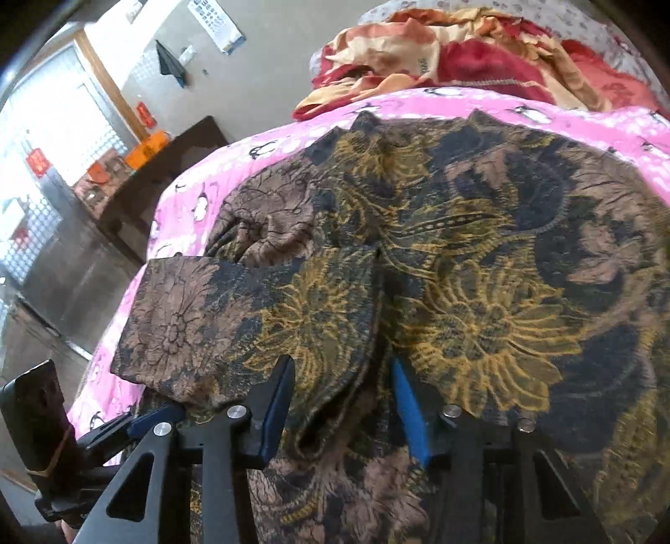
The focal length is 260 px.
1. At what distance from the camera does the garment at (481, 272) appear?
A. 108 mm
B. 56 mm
A.
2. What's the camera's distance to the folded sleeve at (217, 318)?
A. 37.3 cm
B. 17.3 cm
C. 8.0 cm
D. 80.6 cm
B.
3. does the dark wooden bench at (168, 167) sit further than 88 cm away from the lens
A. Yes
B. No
A.
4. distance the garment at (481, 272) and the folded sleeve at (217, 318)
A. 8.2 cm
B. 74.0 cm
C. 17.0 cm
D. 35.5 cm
C.
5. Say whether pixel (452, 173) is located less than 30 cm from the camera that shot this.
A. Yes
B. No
A.
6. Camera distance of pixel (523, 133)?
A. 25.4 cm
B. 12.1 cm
B.
